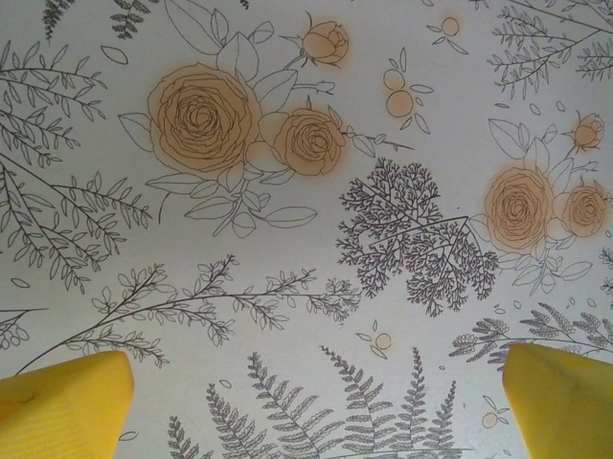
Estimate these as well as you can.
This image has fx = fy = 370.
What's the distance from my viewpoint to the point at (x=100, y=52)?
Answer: 12.7 centimeters
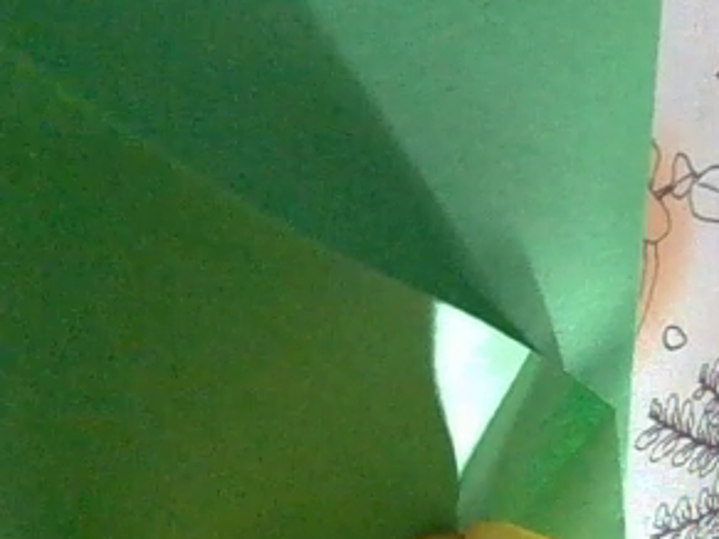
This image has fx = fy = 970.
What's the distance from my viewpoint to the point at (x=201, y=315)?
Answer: 6.8 centimeters
